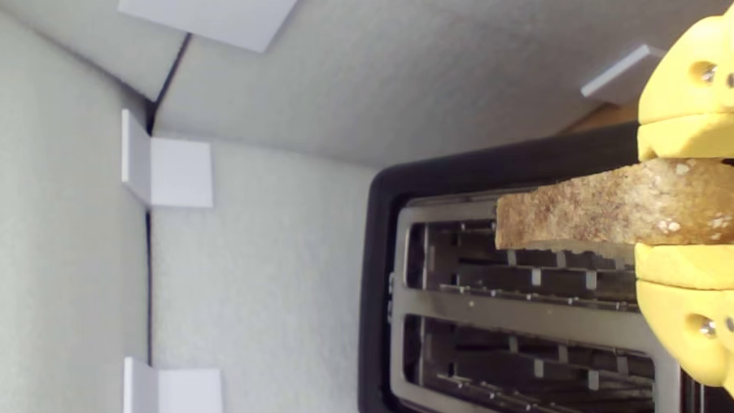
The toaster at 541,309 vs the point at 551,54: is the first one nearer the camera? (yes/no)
yes

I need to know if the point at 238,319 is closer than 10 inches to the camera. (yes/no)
no

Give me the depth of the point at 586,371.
19.1 inches

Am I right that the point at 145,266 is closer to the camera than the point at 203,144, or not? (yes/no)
yes

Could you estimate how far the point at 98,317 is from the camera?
17.1 inches

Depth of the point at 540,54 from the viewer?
23.4 inches

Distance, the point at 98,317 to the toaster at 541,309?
12.7 inches

